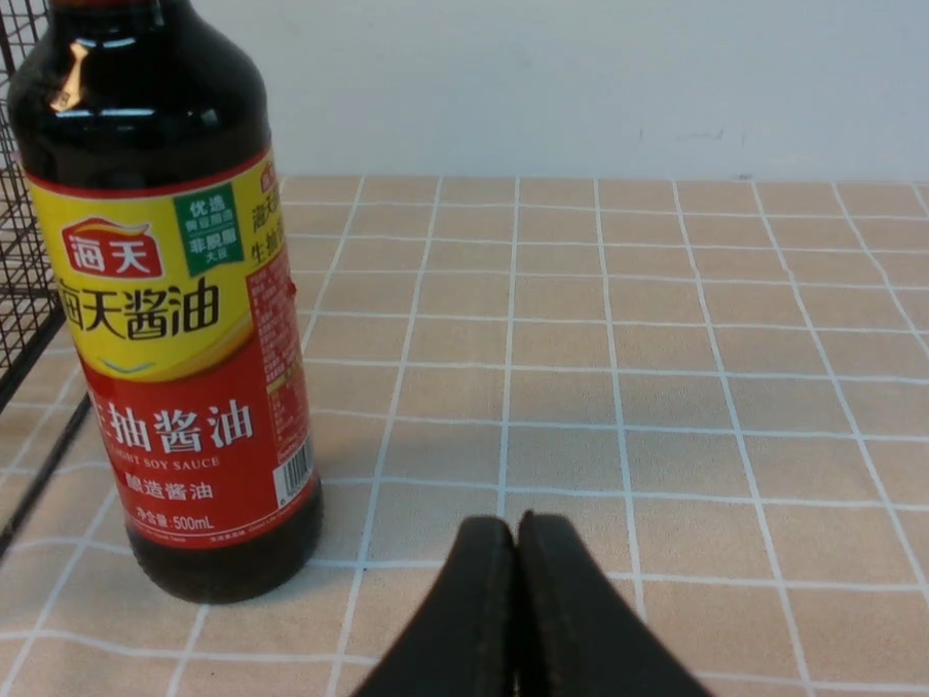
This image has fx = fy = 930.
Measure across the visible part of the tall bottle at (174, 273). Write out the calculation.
Physical size ≈ 5.7 cm
Opposite edges: (58, 291), (287, 256)
Size in pixels = √((287 − 58)² + (291 − 256)²) = 232 px
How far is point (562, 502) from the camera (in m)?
0.344
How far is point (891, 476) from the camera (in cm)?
35.9
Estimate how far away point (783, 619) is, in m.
0.303
